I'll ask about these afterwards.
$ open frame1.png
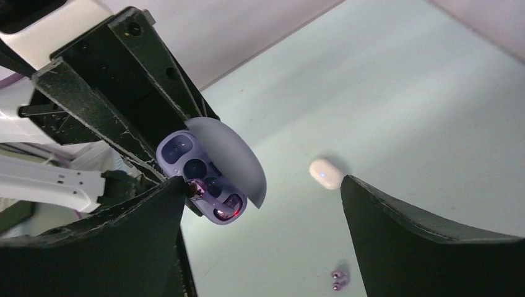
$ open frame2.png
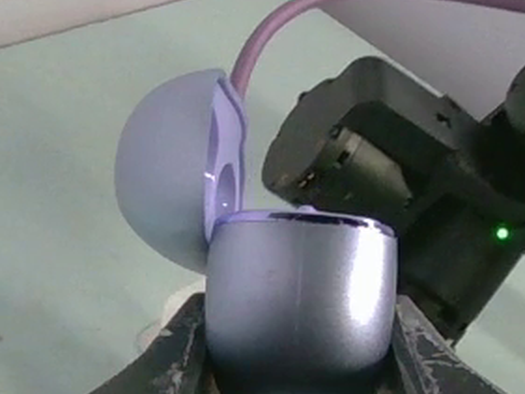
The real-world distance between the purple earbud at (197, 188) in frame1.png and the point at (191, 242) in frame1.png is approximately 44.1 cm.
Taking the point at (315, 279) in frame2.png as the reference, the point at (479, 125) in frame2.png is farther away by 22.5 cm.
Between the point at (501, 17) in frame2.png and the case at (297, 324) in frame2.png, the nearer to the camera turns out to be the case at (297, 324) in frame2.png.
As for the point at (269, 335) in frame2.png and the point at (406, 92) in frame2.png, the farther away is the point at (406, 92) in frame2.png.
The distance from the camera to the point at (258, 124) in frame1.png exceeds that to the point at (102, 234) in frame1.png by 53.1 cm.
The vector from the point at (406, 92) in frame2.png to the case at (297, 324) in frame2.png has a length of 21.8 cm.
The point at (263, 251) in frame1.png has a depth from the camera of 48.0 cm.
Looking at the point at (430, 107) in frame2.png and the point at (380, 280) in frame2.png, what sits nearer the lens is the point at (380, 280) in frame2.png.
